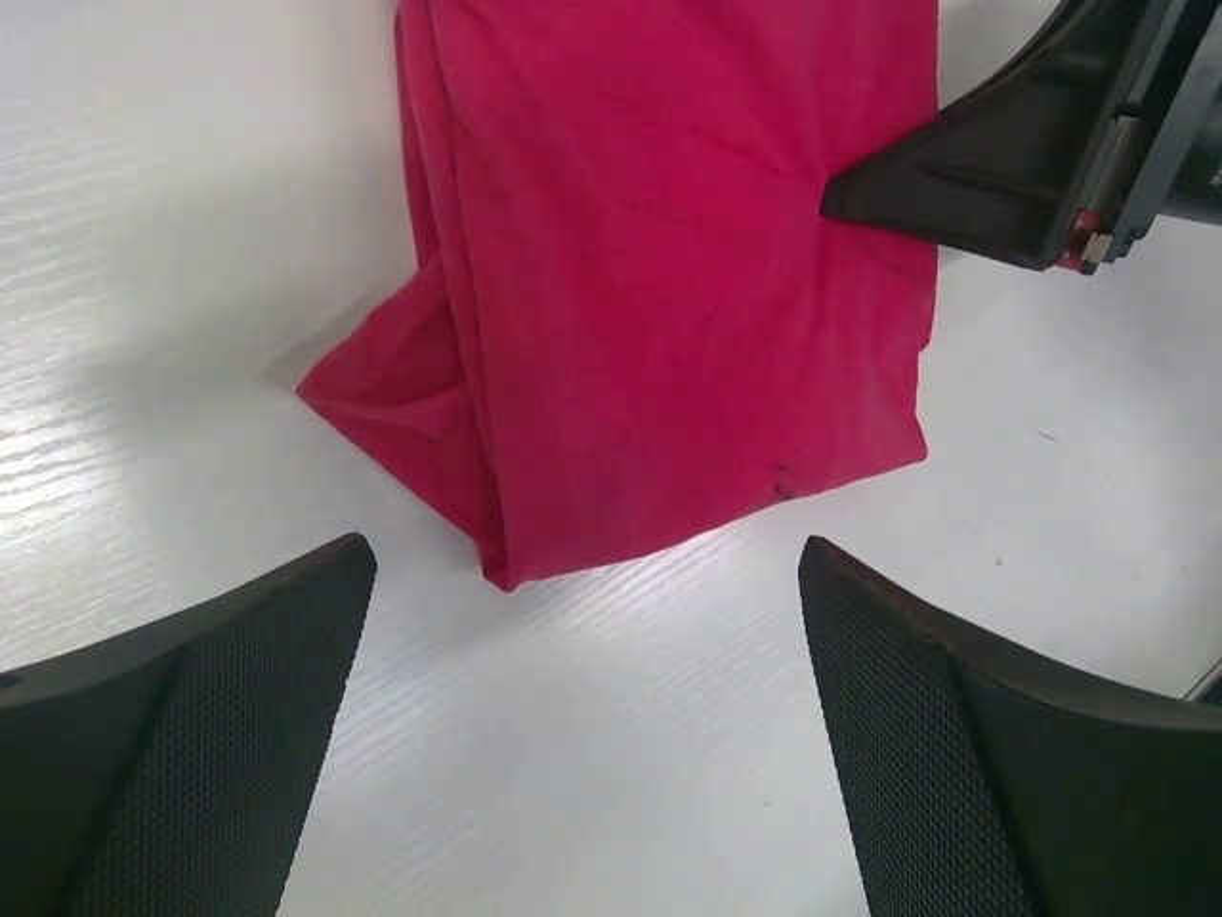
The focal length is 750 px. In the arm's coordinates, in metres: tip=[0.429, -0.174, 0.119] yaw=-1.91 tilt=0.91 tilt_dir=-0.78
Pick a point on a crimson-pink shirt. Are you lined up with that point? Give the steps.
Crimson-pink shirt: pixel (667, 287)
Spot straight below the gripper: (444, 493)
Error right in the image ≈ 0.070 m
Error up in the image ≈ 0.066 m
Image right, in the arm's axes = (cos(yaw), sin(yaw)) = (cos(-1.91), sin(-1.91)) = (-0.333, -0.943)
Image up, in the arm's axes = (-sin(yaw), cos(yaw)) = (0.943, -0.333)
Move = error right × image right + error up × image up = 0.070 × (-0.333, -0.943) + 0.066 × (0.943, -0.333) = (0.039, -0.088) m
Goal = tip + move = (0.429, -0.174) + (0.039, -0.088) = (0.468, -0.262) m
Length of the move = √(0.039² + (-0.088)²) = 0.096 m
Lined up (within 0.02 m)? 0.096 ≥ 0.02, so no
